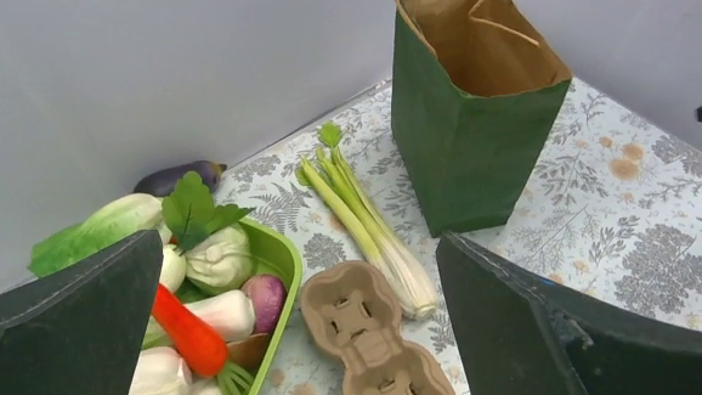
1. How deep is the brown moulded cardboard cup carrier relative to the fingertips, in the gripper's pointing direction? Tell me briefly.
7.7 centimetres more.
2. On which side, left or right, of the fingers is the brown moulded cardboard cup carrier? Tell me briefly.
Right!
